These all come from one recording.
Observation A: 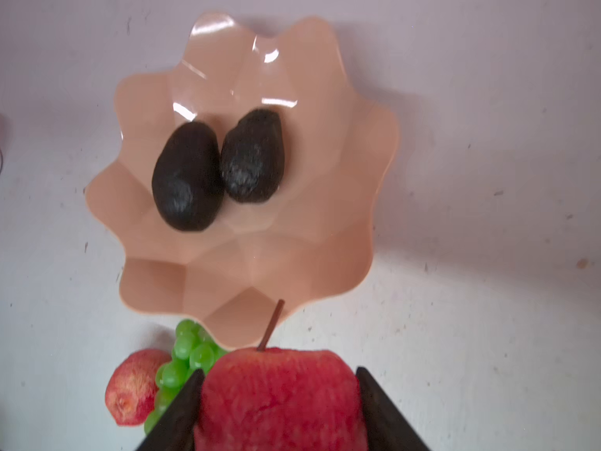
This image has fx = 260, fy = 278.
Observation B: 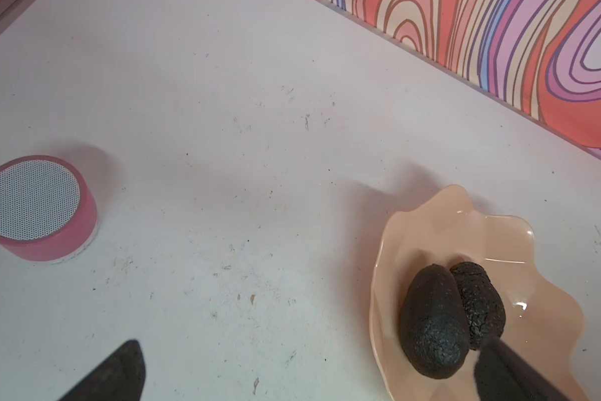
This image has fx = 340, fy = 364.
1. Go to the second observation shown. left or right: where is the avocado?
right
